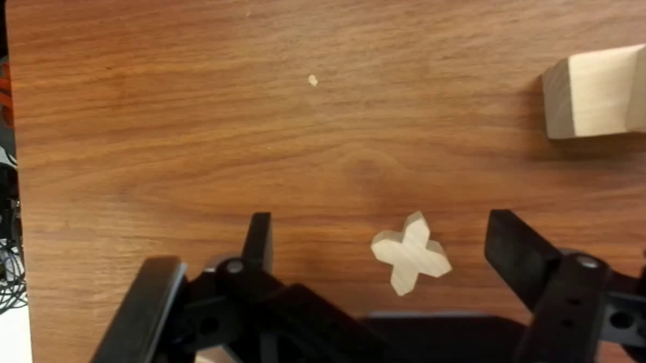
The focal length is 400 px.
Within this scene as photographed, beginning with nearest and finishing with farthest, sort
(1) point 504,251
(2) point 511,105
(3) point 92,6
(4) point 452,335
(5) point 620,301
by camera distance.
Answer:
(4) point 452,335 < (5) point 620,301 < (1) point 504,251 < (2) point 511,105 < (3) point 92,6

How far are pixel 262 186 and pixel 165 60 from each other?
0.090m

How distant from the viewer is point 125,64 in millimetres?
224

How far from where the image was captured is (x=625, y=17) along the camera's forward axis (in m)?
0.167

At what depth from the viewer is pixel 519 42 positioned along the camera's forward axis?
0.177m

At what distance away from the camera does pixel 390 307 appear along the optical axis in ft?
0.638

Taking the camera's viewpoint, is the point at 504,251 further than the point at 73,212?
No

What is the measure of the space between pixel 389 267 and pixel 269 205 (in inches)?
2.68

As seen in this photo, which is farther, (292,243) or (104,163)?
(104,163)

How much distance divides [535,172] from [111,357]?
0.564 feet

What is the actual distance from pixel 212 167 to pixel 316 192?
2.35 inches

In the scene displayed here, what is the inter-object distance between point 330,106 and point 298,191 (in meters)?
0.046

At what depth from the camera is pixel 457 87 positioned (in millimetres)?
183

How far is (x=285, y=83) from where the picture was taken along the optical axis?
0.664 ft

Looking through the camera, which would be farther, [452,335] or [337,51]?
[337,51]

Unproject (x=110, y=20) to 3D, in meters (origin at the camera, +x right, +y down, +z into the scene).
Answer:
(-0.122, -0.093, 0.226)

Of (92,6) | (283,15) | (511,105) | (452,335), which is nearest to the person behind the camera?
(452,335)

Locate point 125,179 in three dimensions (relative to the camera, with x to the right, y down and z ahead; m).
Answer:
(-0.114, -0.001, 0.228)

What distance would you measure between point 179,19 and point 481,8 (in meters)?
0.154

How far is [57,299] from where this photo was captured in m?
0.243

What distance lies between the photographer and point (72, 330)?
0.793 ft

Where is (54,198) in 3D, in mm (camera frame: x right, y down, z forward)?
(-164, 10, 240)

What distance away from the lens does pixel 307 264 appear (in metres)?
0.204
